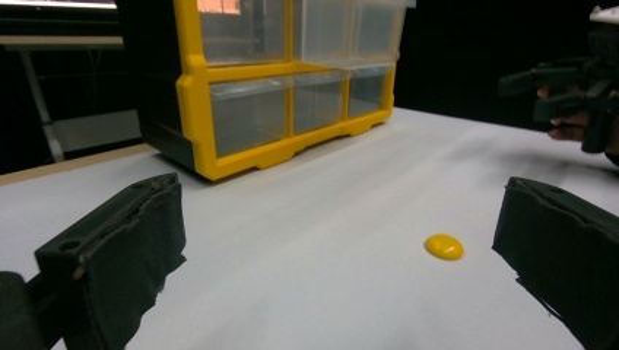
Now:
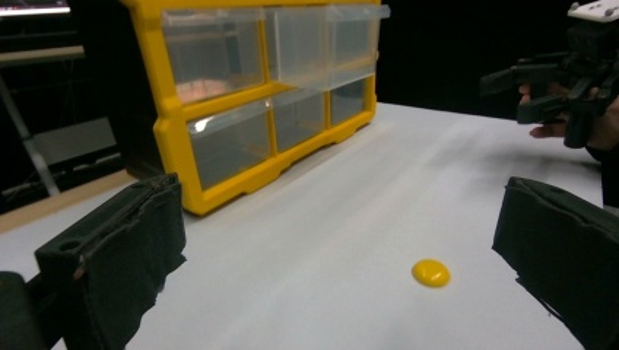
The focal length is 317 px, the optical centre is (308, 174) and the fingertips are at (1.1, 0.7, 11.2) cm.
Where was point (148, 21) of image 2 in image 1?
out of view
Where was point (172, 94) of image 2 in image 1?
[199, 51]
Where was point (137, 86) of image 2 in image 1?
[165, 43]
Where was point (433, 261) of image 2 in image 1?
[447, 235]
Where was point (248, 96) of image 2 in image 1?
[270, 71]
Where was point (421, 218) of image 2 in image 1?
[434, 200]
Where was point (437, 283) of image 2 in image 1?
[450, 256]
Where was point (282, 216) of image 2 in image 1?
[293, 190]
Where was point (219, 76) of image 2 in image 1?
[243, 52]
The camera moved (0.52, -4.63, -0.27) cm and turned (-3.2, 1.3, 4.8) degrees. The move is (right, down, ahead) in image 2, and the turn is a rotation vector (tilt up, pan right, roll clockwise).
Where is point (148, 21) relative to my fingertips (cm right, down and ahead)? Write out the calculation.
In image 1: out of view, so can't triangulate
Estimated depth ~ 25.5 cm
Right of the camera ~ -13.0 cm
Down from the camera ~ -12.5 cm
Offset = (right, down, depth) - fingertips = (-13.0, -12.5, 25.5) - (1.1, 0.7, 11.2) = (-14.1, -13.2, 14.3) cm
Between the fingers? no
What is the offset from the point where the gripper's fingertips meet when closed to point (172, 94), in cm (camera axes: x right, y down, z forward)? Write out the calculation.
In image 1: (199, 51)
Lens distortion: small
With the camera's turn undone = (199, 51) rotated by (3.2, -1.3, -4.8) degrees = (177, 39)
Parallax in y = 39 - 94 = -55 px
Pixels from centre = 39 - 174 = -135 px
Depth = (focal length * move down - pixels from centre * move ahead) / parallax = (317 * (-4.63) - (-135) * (-0.27)) / (-55) = (-1467.71 - 36.45) / (-55) = -1504.16 / (-55) = 27.3 cm
Right of the camera = (x - centre x) * depth / focal length = (172 - 308) * 27.3 / 317 = -11.7 cm
Down from the camera = (y - centre y) * depth / focal length = (94 - 174) * 27.3 / 317 = -6.9 cm
Offset = (right, down, depth) - fingertips = (-11.7, -6.9, 27.3) - (1.1, 0.7, 11.2) = (-12.8, -7.6, 16.1) cm
Between the fingers? no
